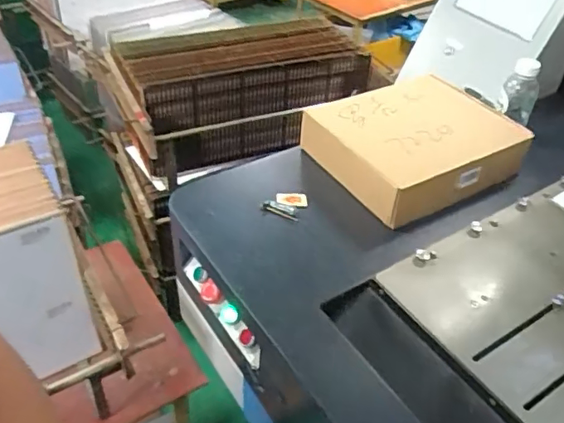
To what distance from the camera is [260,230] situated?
0.884 m

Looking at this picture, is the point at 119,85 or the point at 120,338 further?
the point at 119,85

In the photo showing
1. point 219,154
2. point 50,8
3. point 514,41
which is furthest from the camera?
point 50,8

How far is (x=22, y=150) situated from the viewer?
0.916 metres

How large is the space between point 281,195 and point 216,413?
0.818 meters

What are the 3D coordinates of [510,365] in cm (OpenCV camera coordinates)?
(28.5, 19.2, 68.0)

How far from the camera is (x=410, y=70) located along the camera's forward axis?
137.8 cm

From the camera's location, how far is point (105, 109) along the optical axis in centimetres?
212.9

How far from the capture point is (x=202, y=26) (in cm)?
178.8

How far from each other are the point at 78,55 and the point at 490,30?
149.0cm

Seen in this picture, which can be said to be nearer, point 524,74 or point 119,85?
point 524,74

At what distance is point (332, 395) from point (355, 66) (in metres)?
1.010

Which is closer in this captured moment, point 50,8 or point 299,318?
point 299,318

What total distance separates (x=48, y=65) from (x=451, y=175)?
209.4 centimetres

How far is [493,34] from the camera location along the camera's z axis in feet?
4.063

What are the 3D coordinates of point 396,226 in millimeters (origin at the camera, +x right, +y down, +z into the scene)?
(183, 25, 874)

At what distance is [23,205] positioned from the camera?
2.637 ft

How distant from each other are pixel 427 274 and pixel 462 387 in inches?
7.06

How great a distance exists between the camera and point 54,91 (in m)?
2.387

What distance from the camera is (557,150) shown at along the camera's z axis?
1.155 meters

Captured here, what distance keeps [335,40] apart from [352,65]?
98mm

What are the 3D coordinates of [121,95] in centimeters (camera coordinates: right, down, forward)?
(-39.5, -28.5, 133.9)

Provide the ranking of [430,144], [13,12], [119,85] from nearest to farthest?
[430,144] < [119,85] < [13,12]
